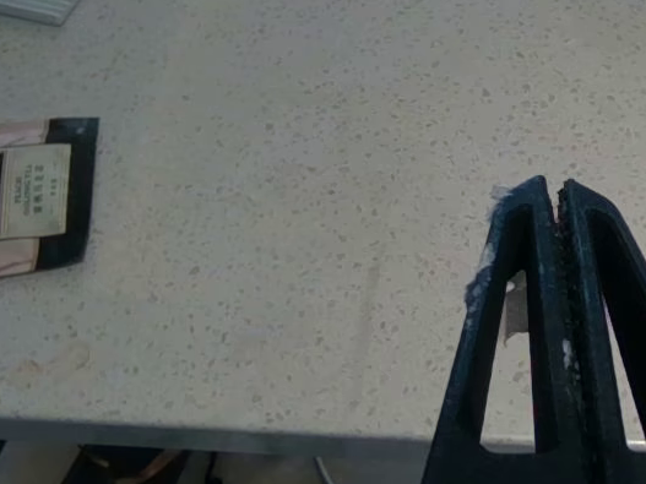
Tell me the distance from the viewpoint to the surface at <216, 162>.
(A) 422mm
(B) 298mm
(C) 210mm
A

Is distance camera to the surface at <563, 76> smaller than 900mm?
(A) Yes
(B) No
A

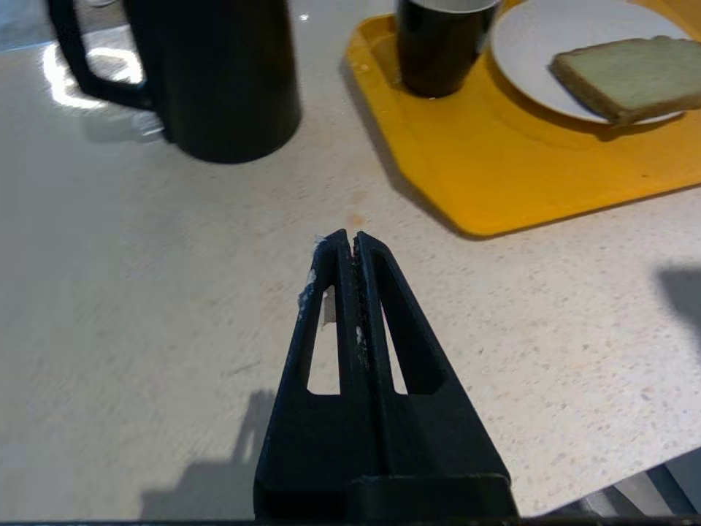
Tell me the distance from the viewpoint to the surface at <678, 429>.
(A) 530mm
(B) 203mm
(C) 856mm
(D) 328mm
D

Is distance camera to the surface at <682, 219> smaller than 700mm?
(A) Yes
(B) No
A

